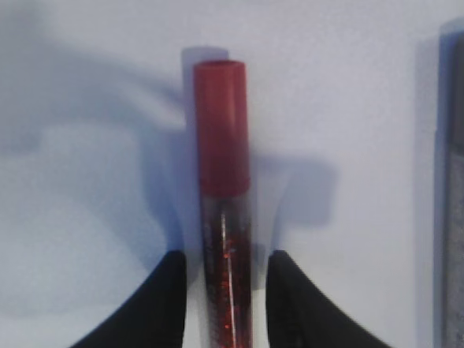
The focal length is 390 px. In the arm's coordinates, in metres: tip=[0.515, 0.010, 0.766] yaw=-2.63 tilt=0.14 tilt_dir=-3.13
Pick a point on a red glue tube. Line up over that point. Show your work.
Red glue tube: pixel (224, 229)
Going straight down, the gripper lands at: (226, 278)
Error right in the picture ≈ -0.002 m
Error up in the picture ≈ 0.024 m
Picture right, in the arm's axes = (cos(yaw), sin(yaw)) = (cos(-2.63), sin(-2.63)) = (-0.872, -0.490)
Picture up, in the arm's axes = (-sin(yaw), cos(yaw)) = (0.490, -0.872)
Move = error right × picture right + error up × picture up = -0.002 × (-0.872, -0.490) + 0.024 × (0.490, -0.872) = (0.014, -0.020) m
Goal = tip + move = (0.515, 0.010) + (0.014, -0.020) = (0.529, -0.010) m
Length of the move = √(0.014² + (-0.020)²) = 0.024 m
Lined up before the move (within 0.02 m)? 0.024 ≥ 0.02, so no
